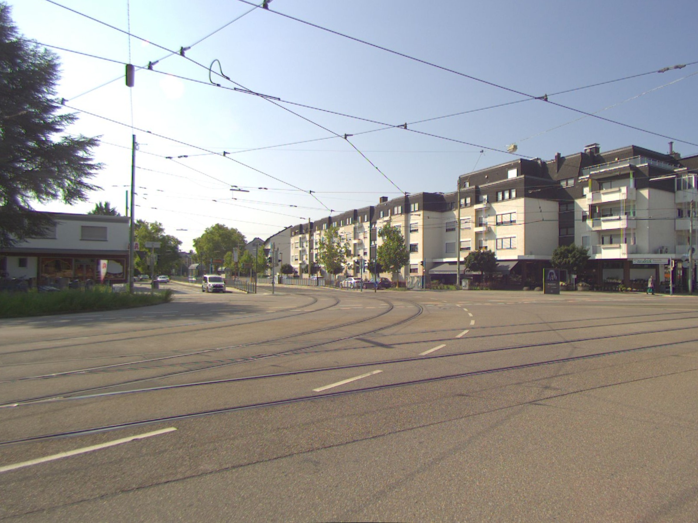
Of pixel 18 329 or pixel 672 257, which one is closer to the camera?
pixel 18 329

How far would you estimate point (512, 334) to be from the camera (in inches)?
427

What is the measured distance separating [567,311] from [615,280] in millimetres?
32918

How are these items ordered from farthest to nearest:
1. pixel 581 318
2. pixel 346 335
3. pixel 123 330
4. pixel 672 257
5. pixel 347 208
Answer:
pixel 347 208, pixel 672 257, pixel 581 318, pixel 123 330, pixel 346 335

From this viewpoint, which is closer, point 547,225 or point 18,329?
point 18,329

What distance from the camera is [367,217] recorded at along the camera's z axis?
231 feet

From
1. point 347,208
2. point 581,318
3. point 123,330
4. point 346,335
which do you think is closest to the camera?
point 346,335

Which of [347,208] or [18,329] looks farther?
[347,208]

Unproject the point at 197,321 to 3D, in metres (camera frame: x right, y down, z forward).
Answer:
(-4.81, 1.85, 13.84)

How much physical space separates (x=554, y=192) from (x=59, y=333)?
5141cm

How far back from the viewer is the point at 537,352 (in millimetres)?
8506

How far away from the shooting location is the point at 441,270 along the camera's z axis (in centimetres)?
5955

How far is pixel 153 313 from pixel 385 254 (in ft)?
111

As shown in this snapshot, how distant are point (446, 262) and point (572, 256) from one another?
15.8 metres

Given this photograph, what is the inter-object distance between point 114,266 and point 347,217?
129 ft

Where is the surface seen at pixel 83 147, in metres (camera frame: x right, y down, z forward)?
(-18.46, -7.61, 30.68)

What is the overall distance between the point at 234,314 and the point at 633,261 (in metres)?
45.5

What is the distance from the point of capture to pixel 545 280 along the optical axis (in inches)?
1570

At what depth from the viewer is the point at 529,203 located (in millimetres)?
48450

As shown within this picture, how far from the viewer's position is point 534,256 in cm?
4848

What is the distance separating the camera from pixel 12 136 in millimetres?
25486

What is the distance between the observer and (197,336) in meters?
10.7

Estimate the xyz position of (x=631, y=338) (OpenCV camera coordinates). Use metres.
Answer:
(7.03, 1.84, 10.40)
